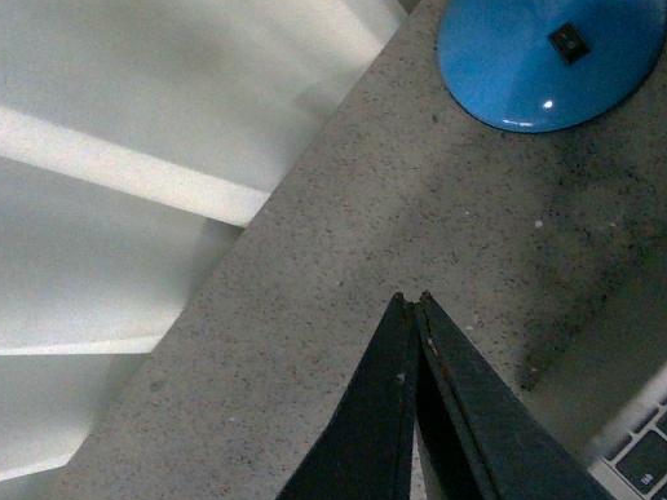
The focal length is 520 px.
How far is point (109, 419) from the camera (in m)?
0.444
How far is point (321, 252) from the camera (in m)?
0.378
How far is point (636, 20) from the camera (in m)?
0.292
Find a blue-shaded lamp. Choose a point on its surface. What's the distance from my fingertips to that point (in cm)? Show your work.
Where the fingertips would meet: pixel (402, 311), depth ~ 10.2 cm
Blue-shaded lamp: pixel (548, 39), depth ~ 29.6 cm
Ahead = object depth - fingertip depth = 29.6 - 10.2 = 19.4 cm
Right of the fingertips ~ 10.1 cm
Down from the fingertips ~ -11.6 cm
Distance = sqrt(ahead**2 + right**2 + down**2) = sqrt(19.4**2 + 10.1**2 + (-11.6)**2) = 24.8 cm
